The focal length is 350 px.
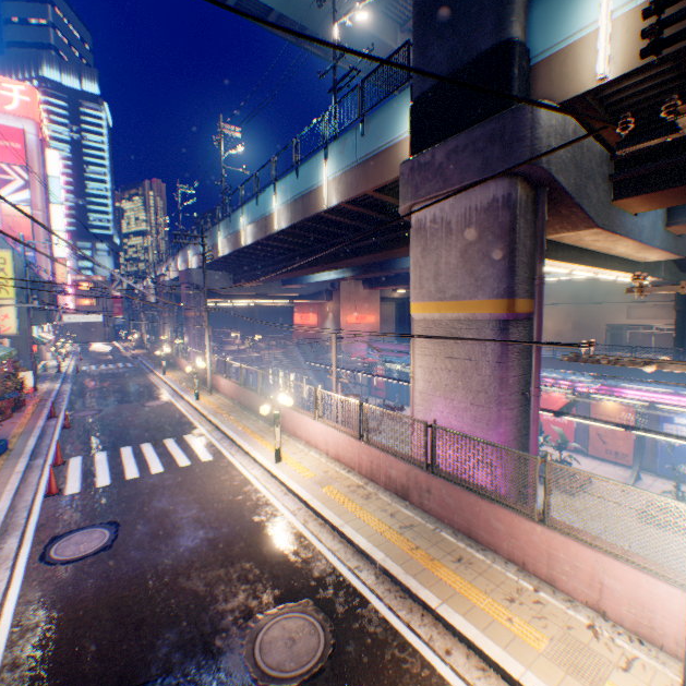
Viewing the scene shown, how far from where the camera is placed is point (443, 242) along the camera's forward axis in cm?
939

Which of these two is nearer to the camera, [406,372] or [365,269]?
[365,269]

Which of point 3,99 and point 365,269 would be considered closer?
point 365,269

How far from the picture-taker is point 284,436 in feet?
45.1

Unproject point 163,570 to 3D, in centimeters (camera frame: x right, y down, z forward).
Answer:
(-355, 449, 689)

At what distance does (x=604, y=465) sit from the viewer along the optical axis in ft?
80.3

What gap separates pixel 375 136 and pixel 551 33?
5829 mm

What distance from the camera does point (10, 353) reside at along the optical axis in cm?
1638

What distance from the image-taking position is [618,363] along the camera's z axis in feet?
14.6

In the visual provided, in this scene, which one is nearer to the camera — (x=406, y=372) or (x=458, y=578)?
(x=458, y=578)

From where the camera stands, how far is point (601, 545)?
5384 mm

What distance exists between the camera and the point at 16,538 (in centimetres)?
796

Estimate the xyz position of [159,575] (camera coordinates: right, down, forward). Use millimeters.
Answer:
(-3553, 4502, 6776)

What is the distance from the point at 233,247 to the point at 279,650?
77.9ft

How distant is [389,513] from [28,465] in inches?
477

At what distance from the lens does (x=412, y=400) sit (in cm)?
1127

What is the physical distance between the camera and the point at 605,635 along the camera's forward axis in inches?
203

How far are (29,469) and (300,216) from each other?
1429cm

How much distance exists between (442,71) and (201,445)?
47.3 feet

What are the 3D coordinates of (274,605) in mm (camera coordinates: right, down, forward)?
(-1188, 4538, 6027)

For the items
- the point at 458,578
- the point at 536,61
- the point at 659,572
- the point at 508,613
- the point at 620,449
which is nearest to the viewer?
the point at 659,572

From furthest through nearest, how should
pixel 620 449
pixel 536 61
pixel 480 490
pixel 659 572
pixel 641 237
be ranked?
pixel 620 449 > pixel 641 237 > pixel 536 61 > pixel 480 490 > pixel 659 572

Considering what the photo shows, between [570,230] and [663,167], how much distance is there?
2.27 m
